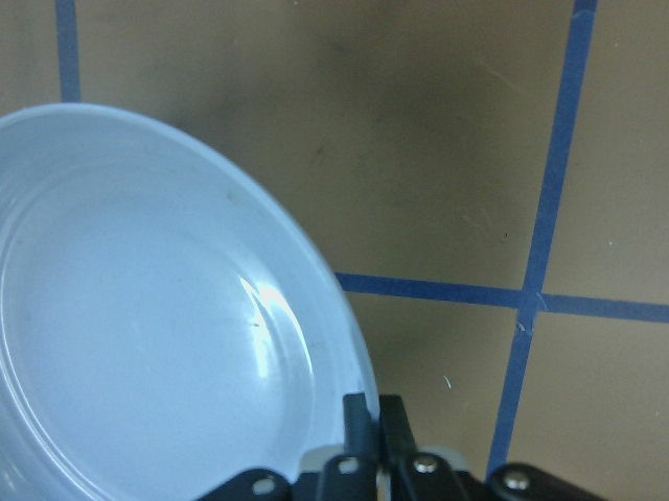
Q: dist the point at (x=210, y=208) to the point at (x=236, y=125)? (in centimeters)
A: ~9.5 cm
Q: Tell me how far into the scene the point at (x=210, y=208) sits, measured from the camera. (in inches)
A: ~6.2 in
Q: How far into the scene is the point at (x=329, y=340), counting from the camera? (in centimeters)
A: ~15.9 cm
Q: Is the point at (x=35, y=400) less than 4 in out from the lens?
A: nope
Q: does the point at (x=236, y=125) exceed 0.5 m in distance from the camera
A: nope
